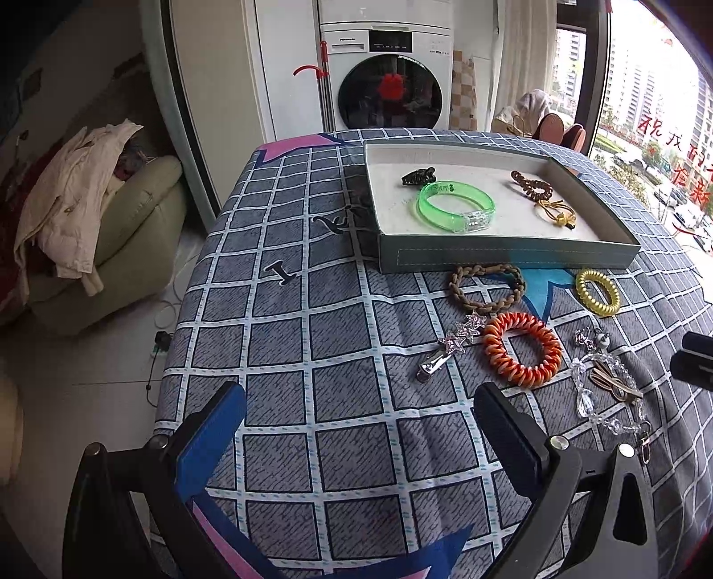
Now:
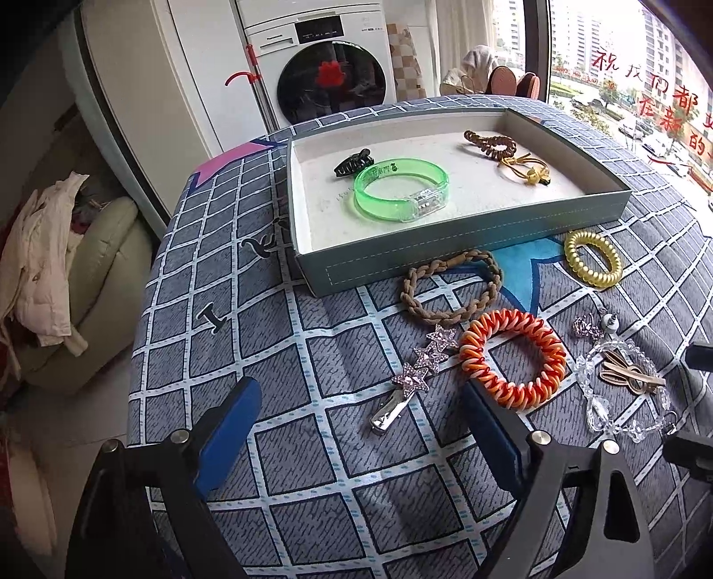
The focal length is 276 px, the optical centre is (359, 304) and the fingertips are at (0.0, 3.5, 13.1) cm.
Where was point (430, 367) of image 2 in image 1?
[466, 337]
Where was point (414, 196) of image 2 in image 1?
[467, 214]
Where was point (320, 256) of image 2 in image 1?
[396, 240]
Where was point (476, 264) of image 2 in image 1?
[506, 275]
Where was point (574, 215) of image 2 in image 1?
[587, 256]
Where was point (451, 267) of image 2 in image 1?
[488, 273]
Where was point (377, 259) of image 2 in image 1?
[436, 254]
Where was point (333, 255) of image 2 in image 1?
[407, 241]
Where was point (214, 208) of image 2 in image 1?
[283, 184]
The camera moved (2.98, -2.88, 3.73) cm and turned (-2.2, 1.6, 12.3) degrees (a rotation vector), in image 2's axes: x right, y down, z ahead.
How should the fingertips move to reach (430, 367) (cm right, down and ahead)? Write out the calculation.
Match in image 1: (466, 337)
Lens distortion: small
Corrected for the turn = (466, 337) rotated by (2.2, -1.6, -12.3) degrees = (460, 304)
Disparity in y = 304 - 367 = -63 px
Pixels from centre = 304 - 304 = 0 px
Depth = (focal length · move down - pixels from centre · move ahead) / disparity = (276 · (-2.88) - 0 · 3.73) / (-63) = (-794.88 - 0) / (-63) = -794.88 / (-63) = 12.6 cm
Right of the camera ≈ 3.4 cm
Down from the camera ≈ 3.0 cm
Offset = (right, down, depth) - fingertips = (3.4, 3.0, 12.6) - (0.0, 3.5, 13.1) = (3.4, -0.5, -0.5) cm
Between the fingers? maybe
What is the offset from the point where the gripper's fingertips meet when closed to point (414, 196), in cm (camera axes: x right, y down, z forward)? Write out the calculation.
Match in image 1: (467, 214)
Lens distortion: too large to triangulate
Depth ≈ 17.8 cm
Right of the camera ≈ 3.8 cm
Down from the camera ≈ -7.5 cm
Offset = (right, down, depth) - fingertips = (3.8, -7.5, 17.8) - (0.0, 3.5, 13.1) = (3.8, -11.0, 4.7) cm
Between the fingers? no
